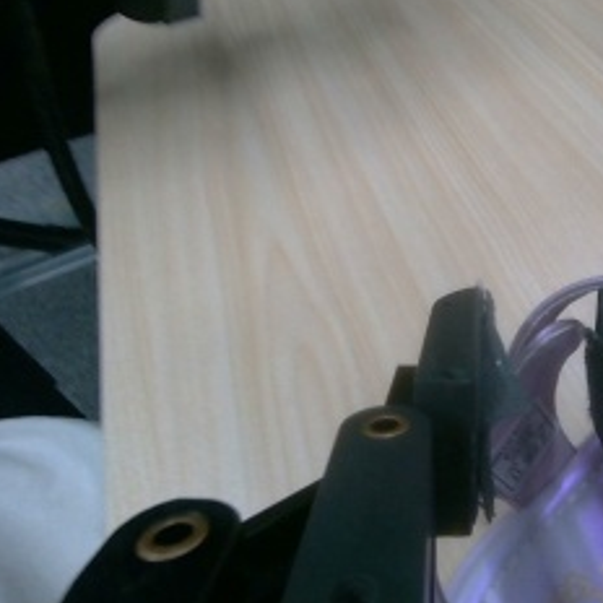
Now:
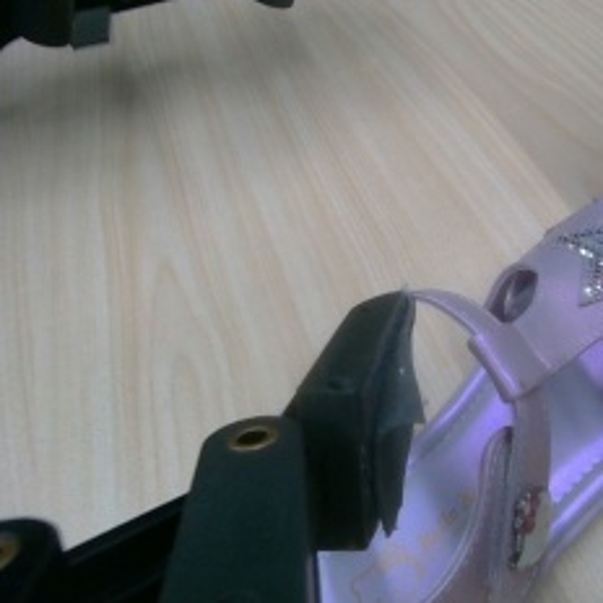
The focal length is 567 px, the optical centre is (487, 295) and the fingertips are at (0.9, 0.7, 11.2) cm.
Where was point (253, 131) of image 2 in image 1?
[354, 100]
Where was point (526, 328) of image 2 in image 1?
out of view
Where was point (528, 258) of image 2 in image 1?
out of view
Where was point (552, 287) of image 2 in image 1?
out of view
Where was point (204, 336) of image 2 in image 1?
[323, 324]
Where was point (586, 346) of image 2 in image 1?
out of view
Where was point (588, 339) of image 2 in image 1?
out of view
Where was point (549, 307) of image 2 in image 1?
out of view
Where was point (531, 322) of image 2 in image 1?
out of view
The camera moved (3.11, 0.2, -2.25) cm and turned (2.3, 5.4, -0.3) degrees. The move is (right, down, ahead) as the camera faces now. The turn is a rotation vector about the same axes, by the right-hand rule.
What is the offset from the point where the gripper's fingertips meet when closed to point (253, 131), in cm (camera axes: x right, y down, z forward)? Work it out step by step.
Match in image 1: (354, 100)
Lens distortion: small
Corrected for the turn = (354, 100) rotated by (-2.3, -5.4, 0.3) degrees = (299, 119)
Parallax in x = 299 - 253 = 46 px
Pixels from centre = 299 - 487 = -188 px
Depth = (focal length * move right - pixels from centre * move ahead) / parallax = (567 * 3.11 - (-188) * (-2.25)) / 46 = (1763.37 - 423) / 46 = 1340.37 / 46 = 29.1 cm
Right of the camera = (x - centre x) * depth / focal length = (253 - 487) * 29.1 / 567 = -12.0 cm
Down from the camera = (y - centre y) * depth / focal length = (131 - 295) * 29.1 / 567 = -8.4 cm
Offset = (right, down, depth) - fingertips = (-12.0, -8.4, 29.1) - (0.9, 0.7, 11.2) = (-12.9, -9.1, 17.9) cm
Between the fingers? no
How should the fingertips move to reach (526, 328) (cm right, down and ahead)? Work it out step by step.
Match in image 1: out of view, so can't triangulate
Estimated depth ~ 14.2 cm
Right of the camera = (x - centre x) * depth / focal length = (526 - 487) * 14.2 / 567 = 1.0 cm
Down from the camera = (y - centre y) * depth / focal length = (328 - 295) * 14.2 / 567 = 0.8 cm
Offset = (right, down, depth) - fingertips = (1.0, 0.8, 14.2) - (0.9, 0.7, 11.2) = (0.1, 0.1, 3.0) cm
Between the fingers? no
